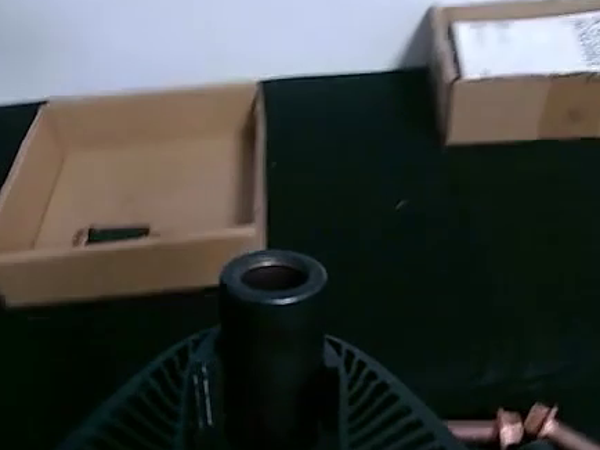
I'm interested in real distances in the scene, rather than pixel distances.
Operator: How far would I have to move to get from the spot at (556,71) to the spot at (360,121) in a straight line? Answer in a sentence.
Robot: distance from the spot at (556,71) to the spot at (360,121) is roughly 0.133 m
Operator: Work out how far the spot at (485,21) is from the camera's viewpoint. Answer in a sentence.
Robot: The spot at (485,21) is at a depth of 0.456 m.
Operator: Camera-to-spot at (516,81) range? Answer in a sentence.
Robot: The range from the camera to the spot at (516,81) is 0.389 m.
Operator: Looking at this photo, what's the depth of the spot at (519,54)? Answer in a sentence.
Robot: In camera coordinates, the spot at (519,54) has a depth of 0.419 m.
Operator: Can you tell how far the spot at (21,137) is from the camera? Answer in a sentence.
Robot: Measured from the camera, the spot at (21,137) is 0.482 m away.
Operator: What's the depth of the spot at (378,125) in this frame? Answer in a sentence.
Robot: As far as I can tell, the spot at (378,125) is 0.456 m from the camera.
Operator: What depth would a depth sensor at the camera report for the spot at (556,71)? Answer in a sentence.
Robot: Along the camera's viewing axis, the spot at (556,71) is 0.401 m out.
